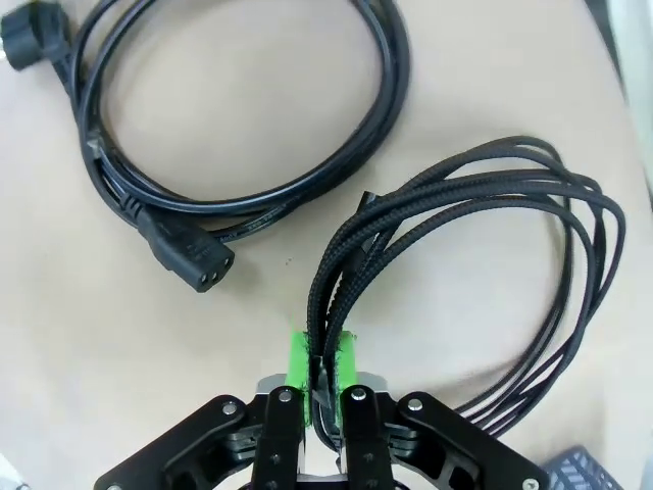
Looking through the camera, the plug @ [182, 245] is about 0.143 metres away.
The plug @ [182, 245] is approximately 0.022 metres in width.
